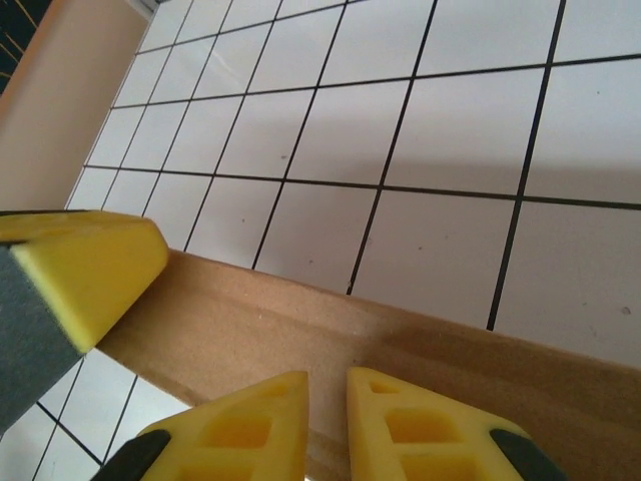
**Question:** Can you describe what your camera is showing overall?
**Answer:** I see a white tiled surface with dark lines between the tiles, and a long brown strip that looks like cardboard lying across it. Yellow gripper fingers reach in at the bottom, and another yellow and dark grey piece is at the left. A plain beige surface is visible in the upper left.

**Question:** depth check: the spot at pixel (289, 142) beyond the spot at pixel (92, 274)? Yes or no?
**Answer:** yes

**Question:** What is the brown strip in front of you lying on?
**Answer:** The brown strip is lying on the white tiles.

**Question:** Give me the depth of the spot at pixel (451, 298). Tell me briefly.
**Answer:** 0.253 metres or so.

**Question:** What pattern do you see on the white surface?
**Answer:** A grid of dark lines

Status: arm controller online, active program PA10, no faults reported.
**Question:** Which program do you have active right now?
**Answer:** The active program is PA10.

